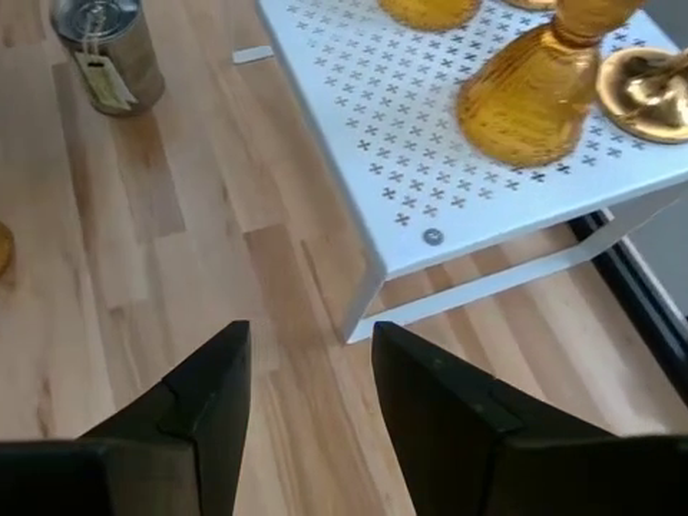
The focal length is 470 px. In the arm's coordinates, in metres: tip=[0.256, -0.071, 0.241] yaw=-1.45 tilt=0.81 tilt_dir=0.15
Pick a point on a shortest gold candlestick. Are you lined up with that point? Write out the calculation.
Shortest gold candlestick: at (660, 92)
Spot straight below the gripper: (300, 439)
Offset right in the image ≈ 0.195 m
Offset up in the image ≈ 0.162 m
Image right, in the arm's axes = (cos(yaw), sin(yaw)) = (cos(-1.45), sin(-1.45)) = (0.121, -0.993)
Image up, in the arm's axes = (-sin(yaw), cos(yaw)) = (0.993, 0.121)
Move = offset right * image right + offset up * image up = 0.195 * (0.121, -0.993) + 0.162 * (0.993, 0.121) = (0.184, -0.174) m
New position = tip + move = (0.256, -0.071) + (0.184, -0.174) = (0.440, -0.245) m
Length of the move = sqrt(0.184^2 + (-0.174)^2) = 0.253 m
Lined up (within 0.02 m)? 0.253 >= 0.02, so no
